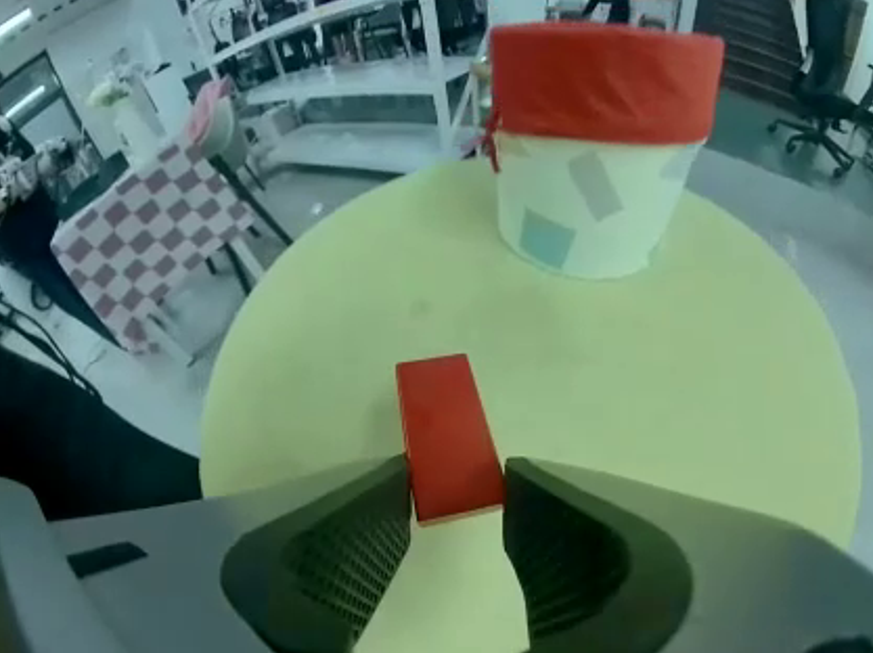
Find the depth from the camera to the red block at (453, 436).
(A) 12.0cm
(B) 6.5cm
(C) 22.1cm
A

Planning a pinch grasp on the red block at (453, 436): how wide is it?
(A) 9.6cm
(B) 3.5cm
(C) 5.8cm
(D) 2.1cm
B

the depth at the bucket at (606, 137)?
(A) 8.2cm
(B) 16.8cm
B

